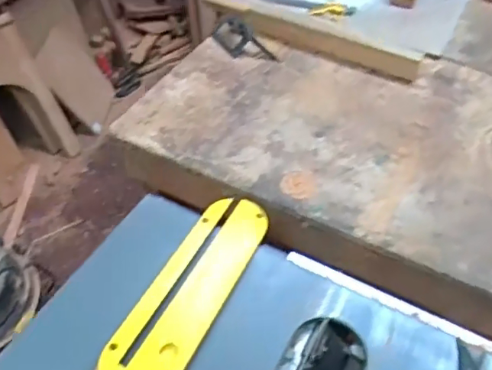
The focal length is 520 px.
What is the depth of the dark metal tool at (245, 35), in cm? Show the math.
Opposite edges: (231, 16), (276, 61)
Actual size across the line of sight: about 14.0 cm
Size in the image = sqrt((276 - 231)^2 + (61 - 16)^2) = 64 px
Depth = focal length * actual size / size in the image = 520 * 14.0 / 64 = 113.8 cm
